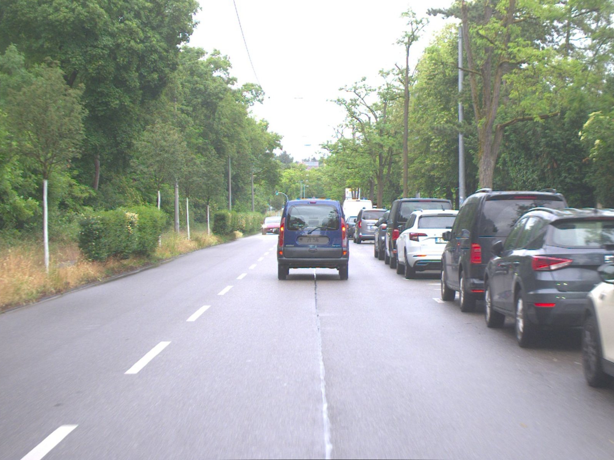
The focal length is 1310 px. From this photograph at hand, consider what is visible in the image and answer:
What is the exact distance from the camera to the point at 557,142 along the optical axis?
1652 inches

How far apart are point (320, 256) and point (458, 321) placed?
35.4 feet

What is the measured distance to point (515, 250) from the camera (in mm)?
16353

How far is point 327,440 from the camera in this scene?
8.67 m

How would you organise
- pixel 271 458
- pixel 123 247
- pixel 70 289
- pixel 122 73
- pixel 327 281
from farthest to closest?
pixel 122 73 → pixel 123 247 → pixel 327 281 → pixel 70 289 → pixel 271 458

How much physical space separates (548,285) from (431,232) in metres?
15.9

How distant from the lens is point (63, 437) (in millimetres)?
8837

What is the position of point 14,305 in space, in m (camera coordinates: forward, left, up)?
(22.01, 4.89, -1.26)

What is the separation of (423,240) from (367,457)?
22.3 m

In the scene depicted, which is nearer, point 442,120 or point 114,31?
point 114,31

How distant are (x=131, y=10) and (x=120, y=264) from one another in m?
35.1

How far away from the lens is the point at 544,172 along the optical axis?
147 ft

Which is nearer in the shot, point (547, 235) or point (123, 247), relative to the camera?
point (547, 235)

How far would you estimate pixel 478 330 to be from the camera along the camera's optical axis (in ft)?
55.1

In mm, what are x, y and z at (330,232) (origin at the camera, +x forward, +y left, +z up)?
(28802, -505, -60)

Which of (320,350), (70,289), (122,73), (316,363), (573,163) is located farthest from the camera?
(122,73)

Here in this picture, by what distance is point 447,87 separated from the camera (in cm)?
7161

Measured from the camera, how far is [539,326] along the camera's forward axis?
46.4 ft

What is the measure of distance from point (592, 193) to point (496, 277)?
26.8 meters

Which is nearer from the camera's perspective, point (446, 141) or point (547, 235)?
point (547, 235)

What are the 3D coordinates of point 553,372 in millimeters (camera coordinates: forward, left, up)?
(12583, -2369, -1360)

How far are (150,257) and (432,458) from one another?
33.4 metres

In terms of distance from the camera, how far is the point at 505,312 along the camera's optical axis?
644 inches
